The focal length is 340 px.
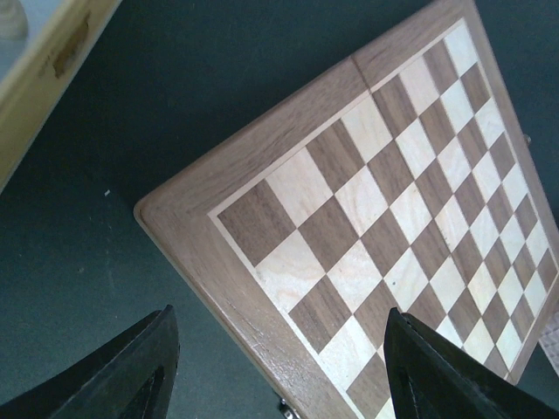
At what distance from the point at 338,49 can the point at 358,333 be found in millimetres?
176

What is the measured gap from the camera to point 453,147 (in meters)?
0.240

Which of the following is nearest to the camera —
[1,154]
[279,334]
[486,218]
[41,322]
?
[1,154]

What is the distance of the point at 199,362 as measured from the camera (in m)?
0.172

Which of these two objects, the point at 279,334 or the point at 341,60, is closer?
the point at 279,334

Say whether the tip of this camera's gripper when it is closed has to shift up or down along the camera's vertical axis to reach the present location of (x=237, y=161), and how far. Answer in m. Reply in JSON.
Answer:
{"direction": "up", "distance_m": 0.056}

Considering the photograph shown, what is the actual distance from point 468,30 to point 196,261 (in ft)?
0.850

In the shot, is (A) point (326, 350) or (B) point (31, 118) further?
(A) point (326, 350)

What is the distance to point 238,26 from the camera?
186 mm

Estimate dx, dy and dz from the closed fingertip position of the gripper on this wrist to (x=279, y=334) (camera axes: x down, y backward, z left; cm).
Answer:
(2.7, -7.2, 0.1)

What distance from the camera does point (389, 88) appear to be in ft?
0.682

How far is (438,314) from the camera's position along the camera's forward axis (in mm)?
228

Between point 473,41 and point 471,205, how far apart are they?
0.125 m

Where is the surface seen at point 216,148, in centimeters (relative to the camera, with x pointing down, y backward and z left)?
(-2.9, -15.7, 3.0)

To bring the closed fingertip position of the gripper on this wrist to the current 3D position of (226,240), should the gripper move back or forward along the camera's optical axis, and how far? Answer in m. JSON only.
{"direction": "forward", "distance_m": 0.059}

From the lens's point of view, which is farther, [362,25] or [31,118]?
[362,25]

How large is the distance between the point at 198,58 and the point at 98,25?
48 millimetres

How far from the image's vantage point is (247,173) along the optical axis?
0.160 metres

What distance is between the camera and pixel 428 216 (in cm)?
22.4

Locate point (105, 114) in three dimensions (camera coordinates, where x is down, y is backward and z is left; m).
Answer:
(-0.043, -0.152, 0.079)

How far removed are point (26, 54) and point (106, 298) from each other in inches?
3.96

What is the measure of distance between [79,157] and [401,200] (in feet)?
0.574

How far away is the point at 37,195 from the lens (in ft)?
0.458

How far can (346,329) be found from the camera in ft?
0.618

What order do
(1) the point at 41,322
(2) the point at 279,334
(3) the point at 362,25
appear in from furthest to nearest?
1. (3) the point at 362,25
2. (2) the point at 279,334
3. (1) the point at 41,322

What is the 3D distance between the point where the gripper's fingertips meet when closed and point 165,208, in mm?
75

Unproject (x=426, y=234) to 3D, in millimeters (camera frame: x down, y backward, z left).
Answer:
(15, -223, -95)
